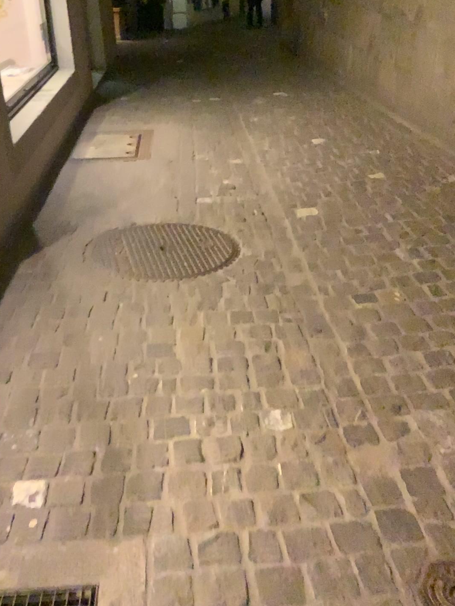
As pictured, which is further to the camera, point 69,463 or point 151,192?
point 151,192

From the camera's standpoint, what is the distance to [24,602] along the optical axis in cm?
155

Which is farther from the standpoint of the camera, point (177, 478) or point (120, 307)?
point (120, 307)

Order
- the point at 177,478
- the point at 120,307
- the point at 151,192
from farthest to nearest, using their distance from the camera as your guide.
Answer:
the point at 151,192 → the point at 120,307 → the point at 177,478

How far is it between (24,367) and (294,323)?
101 cm

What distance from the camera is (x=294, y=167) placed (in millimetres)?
4343

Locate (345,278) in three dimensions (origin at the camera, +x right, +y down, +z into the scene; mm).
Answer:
(508, -105, 2895)

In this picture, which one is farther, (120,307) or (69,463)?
(120,307)

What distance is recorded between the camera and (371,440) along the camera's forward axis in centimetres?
199

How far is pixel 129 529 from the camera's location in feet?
5.68

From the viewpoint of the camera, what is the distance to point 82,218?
362 cm

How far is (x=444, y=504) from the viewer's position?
1763 mm

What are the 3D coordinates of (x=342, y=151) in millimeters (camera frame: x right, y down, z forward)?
(789, -1039, 4584)

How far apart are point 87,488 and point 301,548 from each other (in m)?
0.60

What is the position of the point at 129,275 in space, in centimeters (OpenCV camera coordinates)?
(-44, -12, 298)

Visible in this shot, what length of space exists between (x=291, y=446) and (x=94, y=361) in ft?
2.65

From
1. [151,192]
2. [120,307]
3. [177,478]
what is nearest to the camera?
[177,478]

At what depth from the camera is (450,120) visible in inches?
167

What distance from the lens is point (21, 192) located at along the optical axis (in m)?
3.61

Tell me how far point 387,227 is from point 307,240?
419mm

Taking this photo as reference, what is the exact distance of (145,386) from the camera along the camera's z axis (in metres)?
2.27

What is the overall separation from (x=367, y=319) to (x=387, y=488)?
884 millimetres

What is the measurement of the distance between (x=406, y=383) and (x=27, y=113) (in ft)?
10.1
